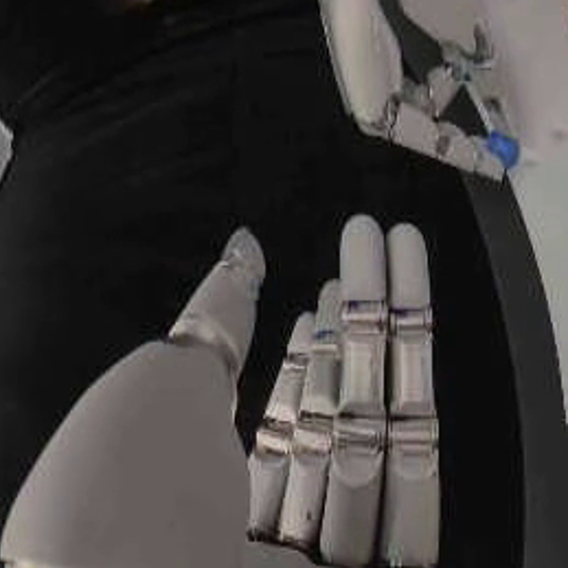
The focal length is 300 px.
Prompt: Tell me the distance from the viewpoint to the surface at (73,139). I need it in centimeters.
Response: about 110.4 cm

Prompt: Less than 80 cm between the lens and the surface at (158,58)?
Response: no

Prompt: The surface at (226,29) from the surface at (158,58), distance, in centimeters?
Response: about 33.2 cm

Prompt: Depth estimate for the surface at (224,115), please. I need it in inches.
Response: about 39.1 in

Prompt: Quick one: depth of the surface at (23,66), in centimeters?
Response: about 99.1 cm

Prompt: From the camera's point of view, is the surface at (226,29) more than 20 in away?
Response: yes

